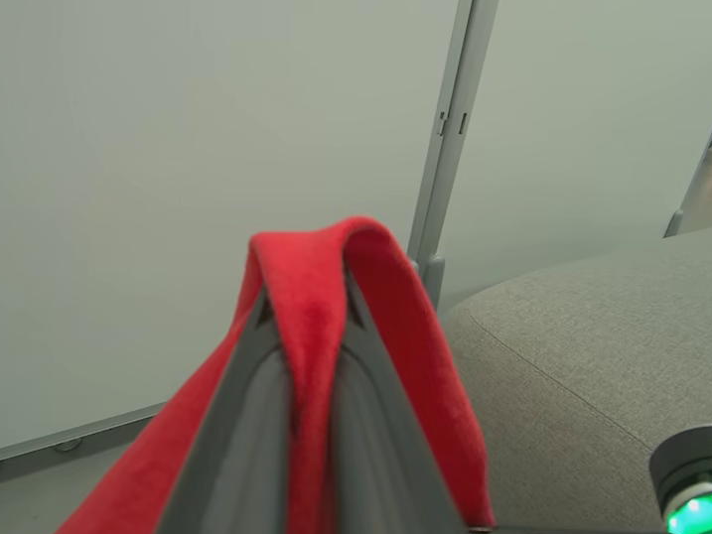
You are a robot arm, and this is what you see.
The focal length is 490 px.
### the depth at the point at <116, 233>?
That's 540 millimetres.

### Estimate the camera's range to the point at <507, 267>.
1082 millimetres from the camera.

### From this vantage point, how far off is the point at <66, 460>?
669 millimetres, roughly.

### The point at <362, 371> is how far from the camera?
76 millimetres.

